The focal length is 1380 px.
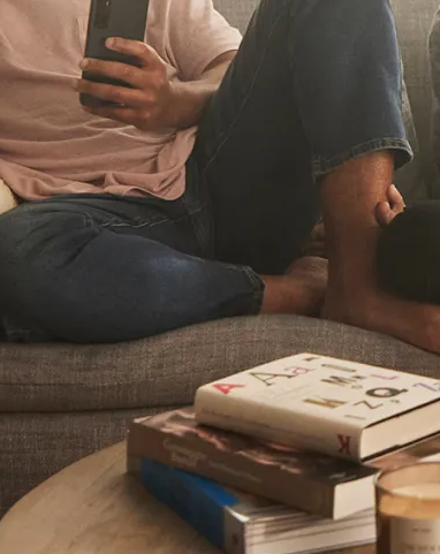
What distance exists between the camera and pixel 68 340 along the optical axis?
170 centimetres

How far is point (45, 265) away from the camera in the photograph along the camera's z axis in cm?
166

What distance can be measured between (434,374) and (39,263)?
0.49m

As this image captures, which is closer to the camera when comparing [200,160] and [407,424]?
[407,424]

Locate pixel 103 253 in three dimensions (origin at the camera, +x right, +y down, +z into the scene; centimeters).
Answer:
(-14, -3, 170)

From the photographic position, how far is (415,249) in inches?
66.4

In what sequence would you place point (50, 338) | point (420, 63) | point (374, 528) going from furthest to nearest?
1. point (420, 63)
2. point (50, 338)
3. point (374, 528)

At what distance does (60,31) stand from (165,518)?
1.17m

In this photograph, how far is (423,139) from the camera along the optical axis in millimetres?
2321

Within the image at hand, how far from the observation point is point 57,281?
166cm

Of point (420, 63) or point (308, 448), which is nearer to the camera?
point (308, 448)

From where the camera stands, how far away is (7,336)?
1690 mm

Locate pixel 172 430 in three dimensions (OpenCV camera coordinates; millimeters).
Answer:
(-37, 117, 1067)

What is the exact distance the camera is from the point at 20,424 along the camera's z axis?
65.9 inches

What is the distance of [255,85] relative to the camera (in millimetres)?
1823

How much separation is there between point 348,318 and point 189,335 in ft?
0.68

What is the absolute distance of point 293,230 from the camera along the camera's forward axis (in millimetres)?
1937

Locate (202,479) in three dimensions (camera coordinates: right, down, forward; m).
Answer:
(-0.01, 0.15, 1.02)

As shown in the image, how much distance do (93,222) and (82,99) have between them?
0.61 feet

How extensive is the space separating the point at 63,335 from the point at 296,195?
0.41m

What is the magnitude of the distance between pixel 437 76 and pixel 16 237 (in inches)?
33.7

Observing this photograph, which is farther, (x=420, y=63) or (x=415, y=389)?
(x=420, y=63)

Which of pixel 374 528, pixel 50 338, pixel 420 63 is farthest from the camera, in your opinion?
pixel 420 63
